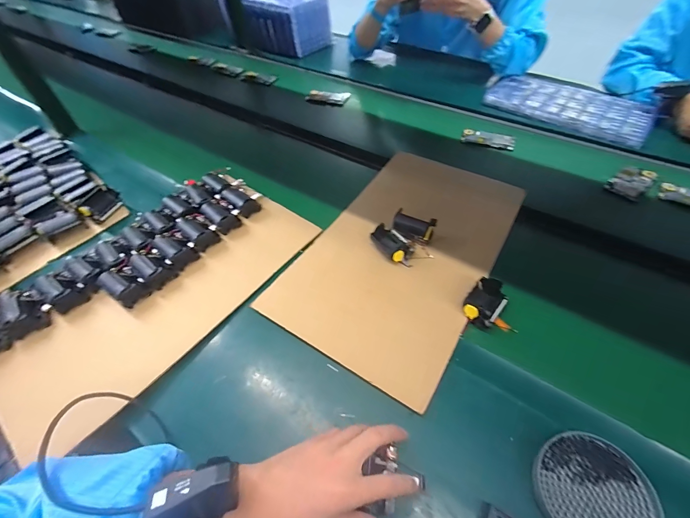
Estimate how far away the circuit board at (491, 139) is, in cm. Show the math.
Endpoints: (461, 135), (515, 144)
True size ~ 14.1 cm
Size in the image = sqrt((515 - 461)**2 + (144 - 135)**2) = 55 px
Focal length ~ 320 px
Depth = focal length * true size / size in the image = 320 * 14.1 / 55 = 82.0 cm
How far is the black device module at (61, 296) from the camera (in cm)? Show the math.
Endpoints: (44, 274), (79, 306)
True size ~ 7.9 cm
Size in the image = sqrt((79 - 44)**2 + (306 - 274)**2) = 47 px
Depth = focal length * true size / size in the image = 320 * 7.9 / 47 = 53.8 cm
